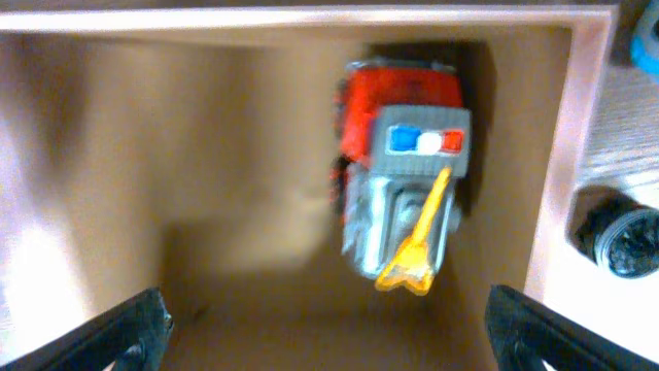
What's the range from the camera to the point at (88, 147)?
0.162 m.
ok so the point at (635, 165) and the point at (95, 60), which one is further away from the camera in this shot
The point at (635, 165).
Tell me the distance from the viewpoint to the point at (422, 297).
0.244 m.
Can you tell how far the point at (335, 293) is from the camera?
0.242 m.
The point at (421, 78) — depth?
0.165 m.
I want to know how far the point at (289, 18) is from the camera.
0.102 m.
